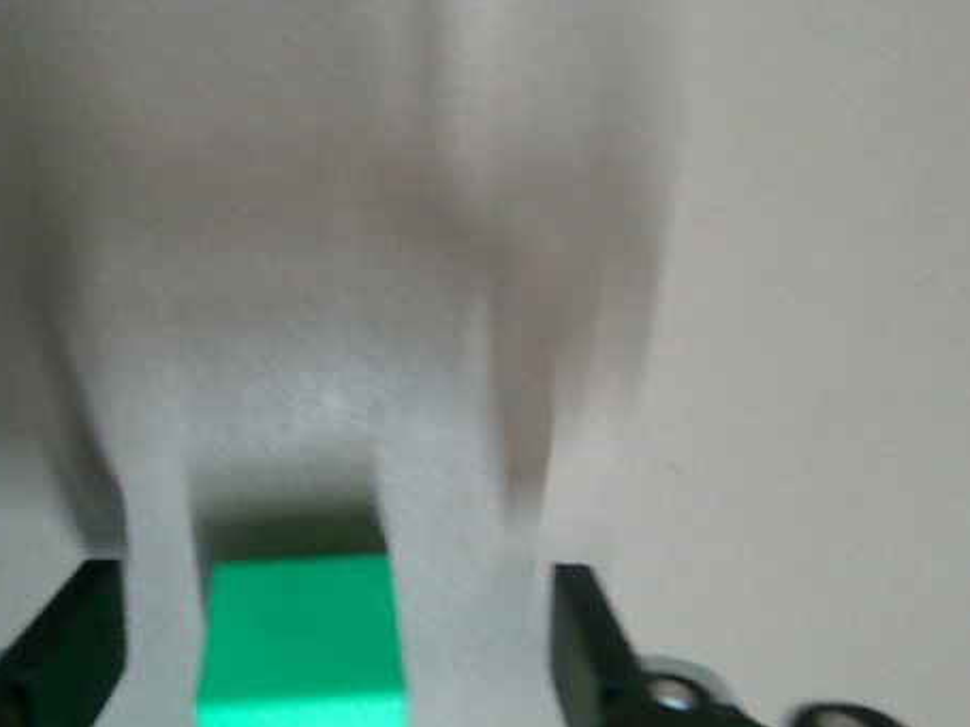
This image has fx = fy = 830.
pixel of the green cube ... 304,691
